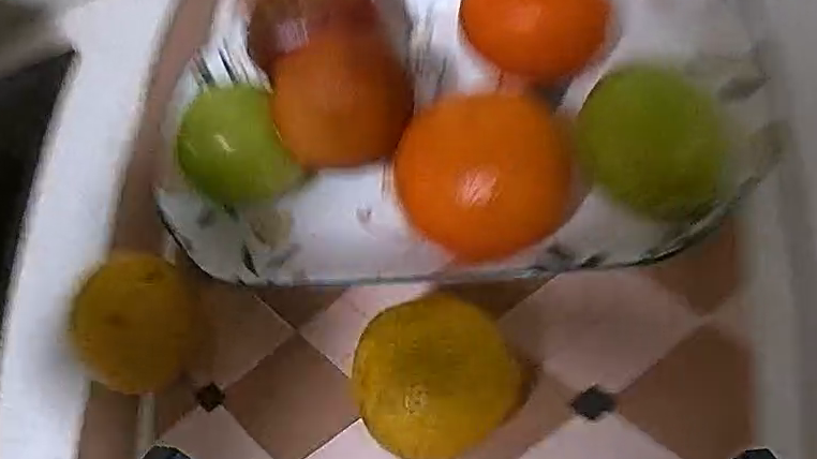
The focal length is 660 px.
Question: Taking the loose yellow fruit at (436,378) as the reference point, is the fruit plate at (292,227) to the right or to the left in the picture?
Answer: Left.

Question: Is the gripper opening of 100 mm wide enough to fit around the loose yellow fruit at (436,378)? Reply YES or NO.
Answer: YES.

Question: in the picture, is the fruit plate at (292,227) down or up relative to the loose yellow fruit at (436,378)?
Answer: Up.

